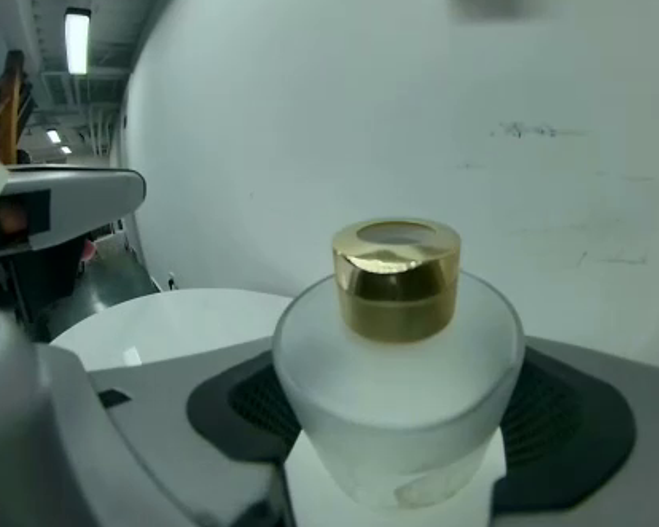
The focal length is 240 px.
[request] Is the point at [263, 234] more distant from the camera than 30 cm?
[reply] yep
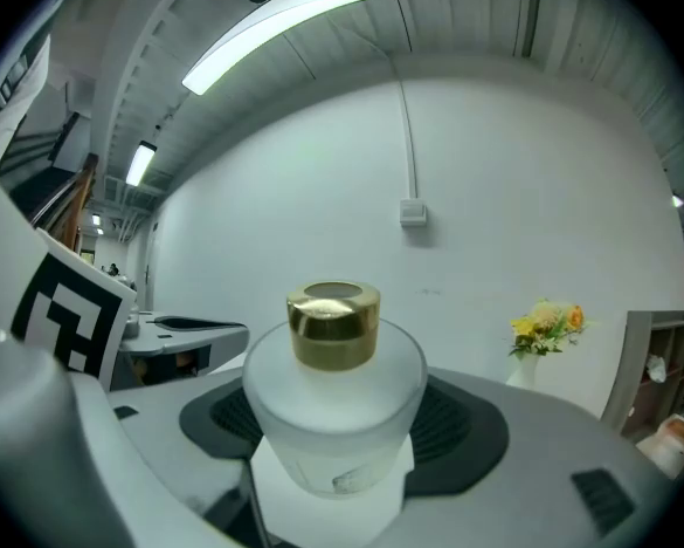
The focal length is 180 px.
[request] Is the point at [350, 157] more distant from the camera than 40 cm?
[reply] yep
